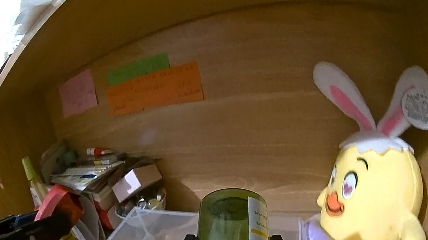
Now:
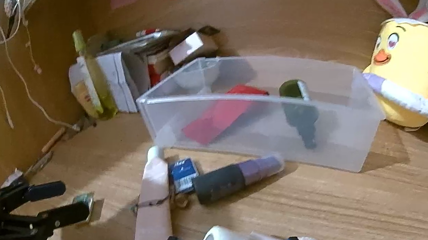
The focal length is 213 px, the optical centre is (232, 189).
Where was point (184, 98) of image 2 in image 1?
out of view
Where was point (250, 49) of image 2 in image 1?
[195, 178]
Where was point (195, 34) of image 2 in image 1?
[133, 172]
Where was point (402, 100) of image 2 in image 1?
out of view
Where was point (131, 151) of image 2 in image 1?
out of view
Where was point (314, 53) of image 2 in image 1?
[263, 181]
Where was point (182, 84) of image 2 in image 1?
out of view
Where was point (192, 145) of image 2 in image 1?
out of view
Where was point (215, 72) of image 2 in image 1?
[154, 223]
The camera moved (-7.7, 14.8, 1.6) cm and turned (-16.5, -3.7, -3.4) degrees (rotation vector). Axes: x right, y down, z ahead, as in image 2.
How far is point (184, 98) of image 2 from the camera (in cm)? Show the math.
Same point in image 1: out of view, so can't triangulate
Depth by eye ≈ 19.6 cm
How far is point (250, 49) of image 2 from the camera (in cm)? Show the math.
Same point in image 1: (195, 178)
Lens distortion: too large to triangulate
Depth by eye ≈ 36.1 cm
